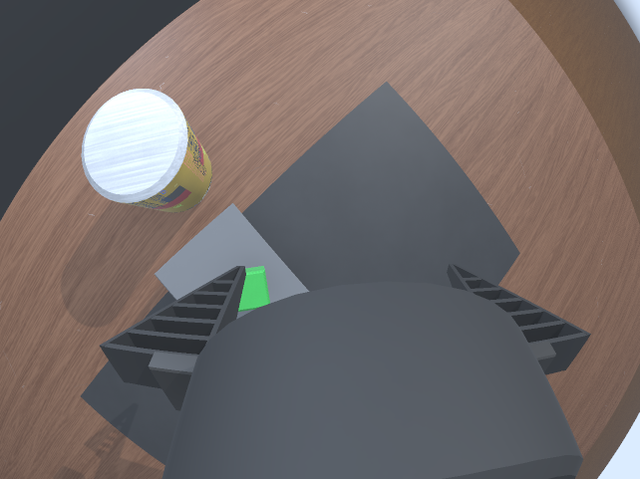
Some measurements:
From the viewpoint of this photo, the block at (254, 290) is 19.6 centimeters away.
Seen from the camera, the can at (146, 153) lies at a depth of 15.0 centimeters.
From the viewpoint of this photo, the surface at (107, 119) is 14.4 centimeters away.
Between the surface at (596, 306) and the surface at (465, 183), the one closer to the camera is the surface at (465, 183).
